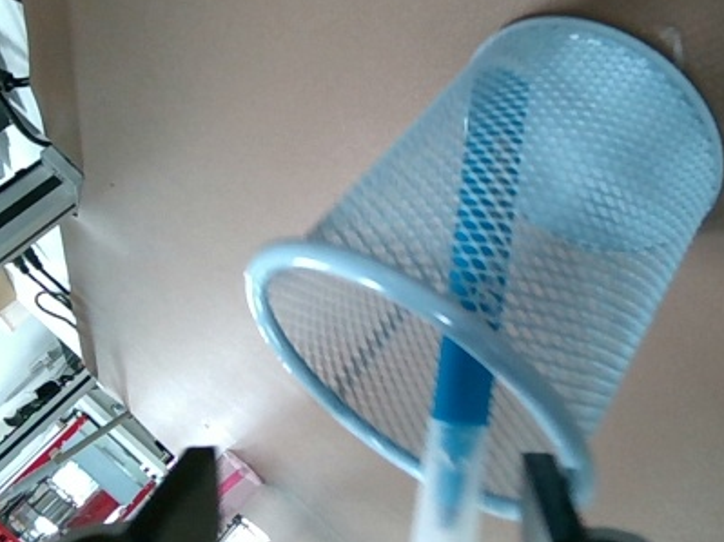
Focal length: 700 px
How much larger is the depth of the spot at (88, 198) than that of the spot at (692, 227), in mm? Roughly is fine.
472
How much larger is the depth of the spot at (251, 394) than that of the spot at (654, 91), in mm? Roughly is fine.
605
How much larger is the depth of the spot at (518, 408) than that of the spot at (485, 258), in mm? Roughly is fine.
64
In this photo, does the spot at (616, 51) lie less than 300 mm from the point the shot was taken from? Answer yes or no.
yes
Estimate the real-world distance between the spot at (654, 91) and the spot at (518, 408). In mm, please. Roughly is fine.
95
